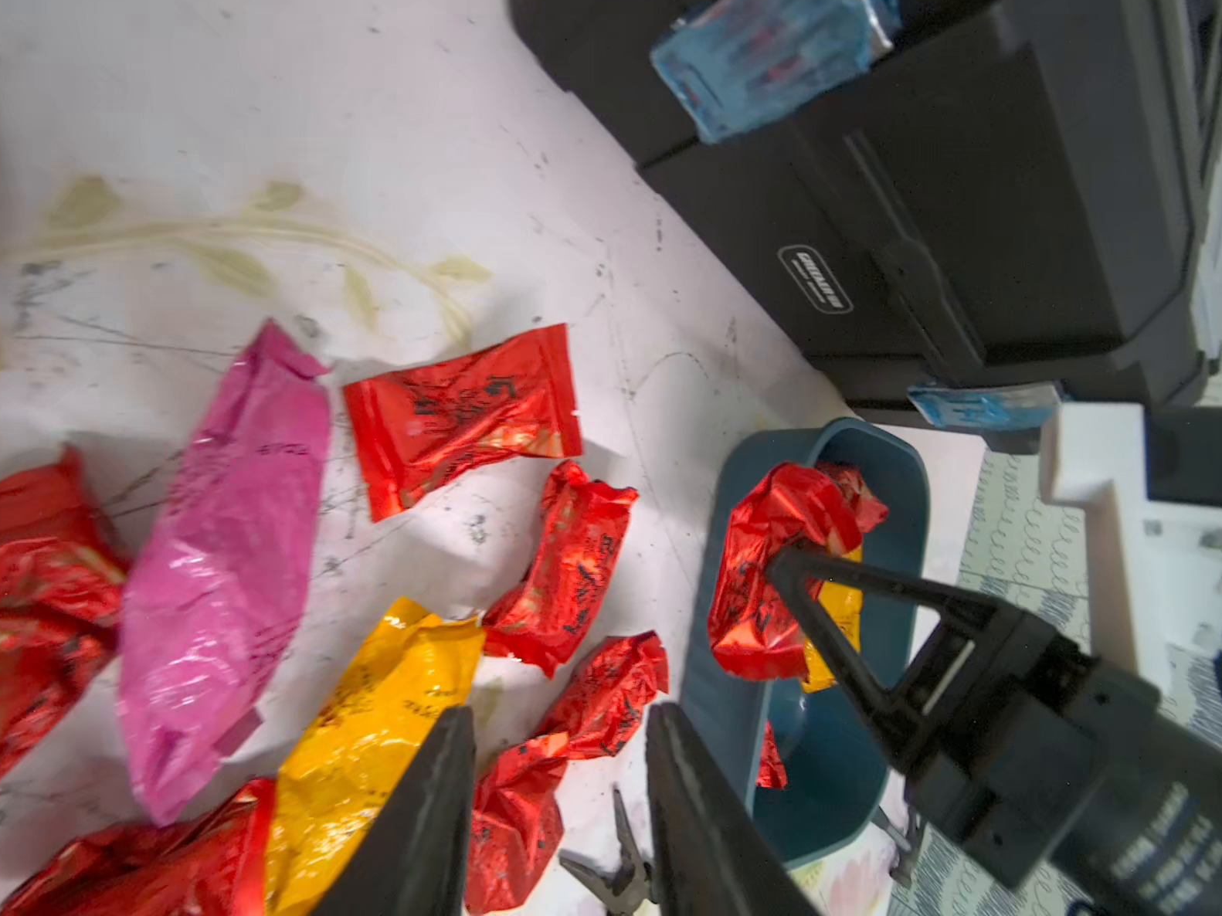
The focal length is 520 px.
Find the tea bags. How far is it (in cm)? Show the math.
Position in the image: (463, 418)
Edges: (357, 454), (574, 390)
Size in pixels = sqrt((574 - 357)^2 + (454 - 390)^2) = 226 px
Actual size ≈ 9.1 cm
Depth = focal length * actual size / size in pixels = 520 * 9.1 / 226 = 20.9 cm
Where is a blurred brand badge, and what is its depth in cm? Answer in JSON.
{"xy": [814, 279], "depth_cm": 29.4}
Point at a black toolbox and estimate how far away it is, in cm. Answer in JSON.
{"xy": [992, 191], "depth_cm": 20.5}
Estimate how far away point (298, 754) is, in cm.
18.6
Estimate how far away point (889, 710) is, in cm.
18.2
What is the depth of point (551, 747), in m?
0.24
